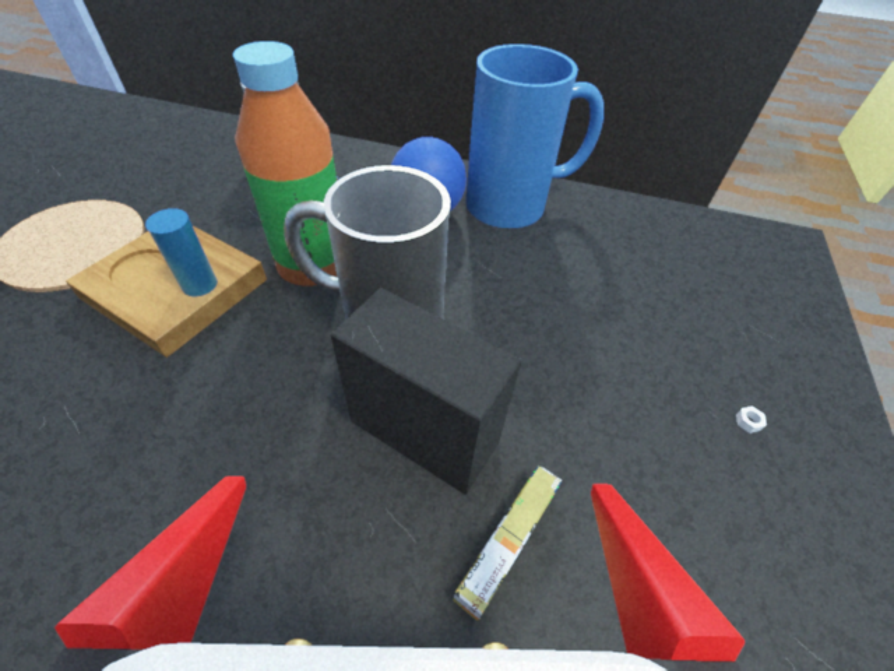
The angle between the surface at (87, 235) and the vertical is 90°.
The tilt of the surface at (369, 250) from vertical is 0°.
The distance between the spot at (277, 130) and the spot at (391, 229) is 8 cm.
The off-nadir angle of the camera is 39°.
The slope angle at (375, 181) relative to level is 90°.
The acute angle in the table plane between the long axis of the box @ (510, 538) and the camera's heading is 34°.
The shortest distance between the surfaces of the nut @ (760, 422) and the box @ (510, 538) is 13 cm.
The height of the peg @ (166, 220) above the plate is 5 cm.
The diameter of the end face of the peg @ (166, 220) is 2 cm.
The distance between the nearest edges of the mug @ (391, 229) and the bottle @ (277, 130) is 1 cm.
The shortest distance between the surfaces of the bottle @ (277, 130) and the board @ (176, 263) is 1 cm.
